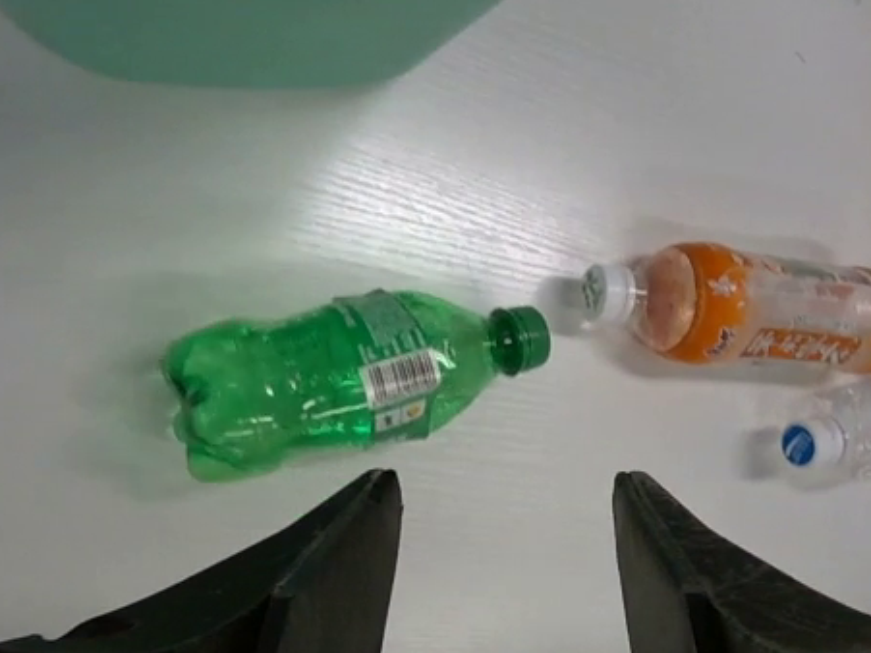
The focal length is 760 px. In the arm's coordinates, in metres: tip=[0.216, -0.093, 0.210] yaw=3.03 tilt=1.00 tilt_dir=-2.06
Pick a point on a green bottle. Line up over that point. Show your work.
Green bottle: pixel (381, 366)
Spot straight below the gripper: (316, 448)
Error right in the picture ≈ 0.024 m
Error up in the picture ≈ 0.031 m
Picture right, in the arm's axes = (cos(yaw), sin(yaw)) = (cos(3.03), sin(3.03)) = (-0.994, 0.111)
Picture up, in the arm's axes = (-sin(yaw), cos(yaw)) = (-0.111, -0.994)
Move = error right * picture right + error up * picture up = 0.024 * (-0.994, 0.111) + 0.031 * (-0.111, -0.994) = (-0.027, -0.028) m
Target = tip + move = (0.216, -0.093) + (-0.027, -0.028) = (0.189, -0.121) m
Distance to move = sqrt((-0.027)^2 + (-0.028)^2) = 0.039 m
Lined up already (within 0.02 m)? 0.039 >= 0.02, so no
